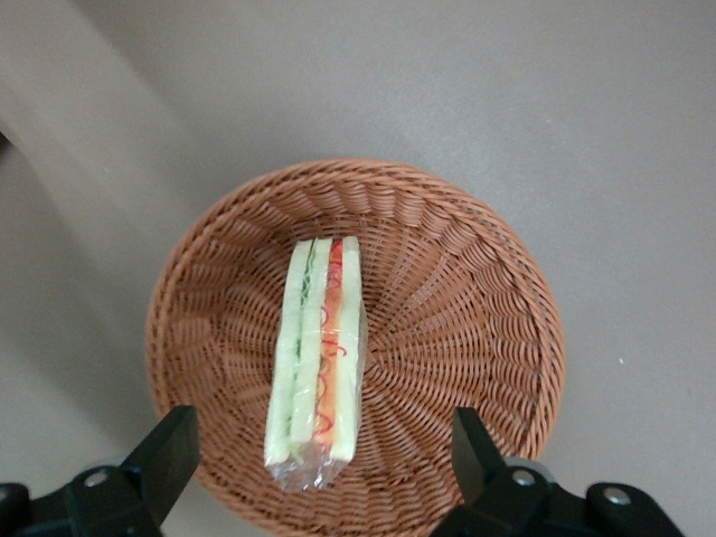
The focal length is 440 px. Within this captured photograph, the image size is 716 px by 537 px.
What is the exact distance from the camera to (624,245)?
0.32m

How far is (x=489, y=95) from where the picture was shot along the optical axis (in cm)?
30.9

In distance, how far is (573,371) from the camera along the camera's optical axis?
0.35m

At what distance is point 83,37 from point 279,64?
148 millimetres

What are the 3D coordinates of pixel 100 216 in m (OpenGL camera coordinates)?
(-0.211, 0.047, -0.348)

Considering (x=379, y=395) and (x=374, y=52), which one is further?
(x=379, y=395)

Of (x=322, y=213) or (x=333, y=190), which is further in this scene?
(x=322, y=213)

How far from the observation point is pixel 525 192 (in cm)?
32.1

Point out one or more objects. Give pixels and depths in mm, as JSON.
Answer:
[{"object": "round reddish-brown wicker basket", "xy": [470, 337], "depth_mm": 331}]

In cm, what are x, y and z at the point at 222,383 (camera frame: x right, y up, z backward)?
(-11.4, -9.0, -35.6)

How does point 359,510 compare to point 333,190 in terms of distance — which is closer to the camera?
point 333,190

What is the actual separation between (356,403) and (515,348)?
5.13 inches

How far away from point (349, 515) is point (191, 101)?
34.2 cm

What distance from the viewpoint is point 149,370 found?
0.31m

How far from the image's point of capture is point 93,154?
33.8 centimetres

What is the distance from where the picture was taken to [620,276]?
0.33 metres

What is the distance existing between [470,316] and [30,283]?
0.36 m

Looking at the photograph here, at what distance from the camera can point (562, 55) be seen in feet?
0.99
